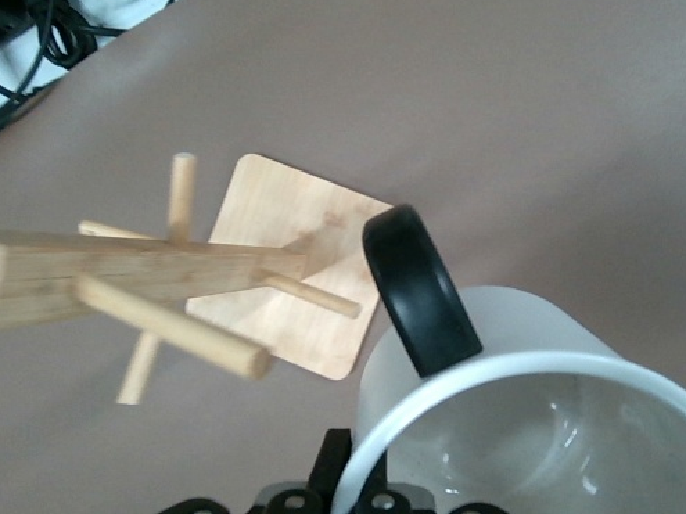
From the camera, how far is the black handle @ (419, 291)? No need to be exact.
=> Its depth is about 11 cm.
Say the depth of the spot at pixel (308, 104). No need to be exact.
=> I'd estimate 49 cm.
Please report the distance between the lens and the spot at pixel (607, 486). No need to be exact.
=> It's 17 cm away.
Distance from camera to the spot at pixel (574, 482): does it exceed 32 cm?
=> no
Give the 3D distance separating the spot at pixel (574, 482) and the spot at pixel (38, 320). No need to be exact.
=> Around 19 cm, point to point.
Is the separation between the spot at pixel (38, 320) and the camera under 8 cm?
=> no
